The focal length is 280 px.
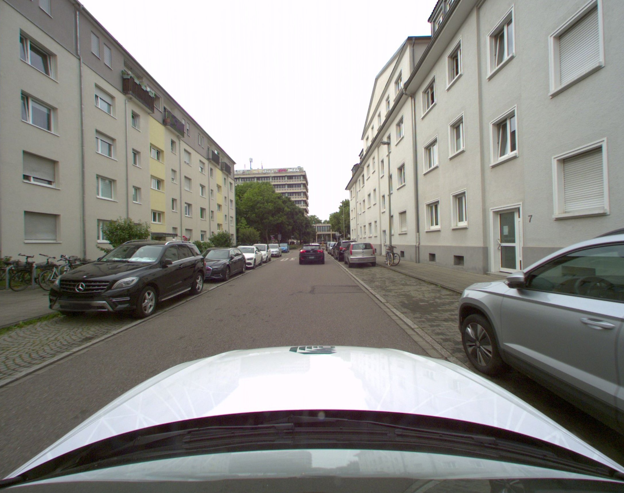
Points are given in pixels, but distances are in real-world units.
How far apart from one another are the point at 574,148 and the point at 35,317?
12.8m

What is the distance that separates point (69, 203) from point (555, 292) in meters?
19.8

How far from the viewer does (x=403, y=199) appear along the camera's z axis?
1845 cm

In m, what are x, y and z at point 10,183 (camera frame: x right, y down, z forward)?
(-13.11, -2.73, 11.93)

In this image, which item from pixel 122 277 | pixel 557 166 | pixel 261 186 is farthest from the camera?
pixel 261 186

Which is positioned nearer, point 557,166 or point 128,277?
point 128,277

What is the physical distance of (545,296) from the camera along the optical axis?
2.38 m

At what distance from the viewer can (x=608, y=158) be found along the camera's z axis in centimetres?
587

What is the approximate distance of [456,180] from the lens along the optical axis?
39.3ft

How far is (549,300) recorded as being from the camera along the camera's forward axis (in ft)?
7.52

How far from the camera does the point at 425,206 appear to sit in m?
15.3

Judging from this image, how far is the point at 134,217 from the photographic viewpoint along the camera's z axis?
800 inches

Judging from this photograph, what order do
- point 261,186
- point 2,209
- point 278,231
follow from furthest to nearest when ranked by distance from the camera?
point 278,231, point 261,186, point 2,209

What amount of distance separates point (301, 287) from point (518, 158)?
7.89 meters

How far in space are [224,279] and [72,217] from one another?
10001 mm

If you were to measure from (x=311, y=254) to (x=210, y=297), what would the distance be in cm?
1055

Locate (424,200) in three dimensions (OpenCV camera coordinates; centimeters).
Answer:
(623, -253, 1549)

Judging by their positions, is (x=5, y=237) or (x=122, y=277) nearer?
(x=122, y=277)

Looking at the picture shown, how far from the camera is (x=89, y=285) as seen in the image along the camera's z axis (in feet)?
19.2

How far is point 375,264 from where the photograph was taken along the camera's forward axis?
16509mm

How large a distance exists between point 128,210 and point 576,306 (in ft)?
76.5

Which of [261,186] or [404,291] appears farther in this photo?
[261,186]

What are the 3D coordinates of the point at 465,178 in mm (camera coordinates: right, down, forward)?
(6218, -2714, 11342)
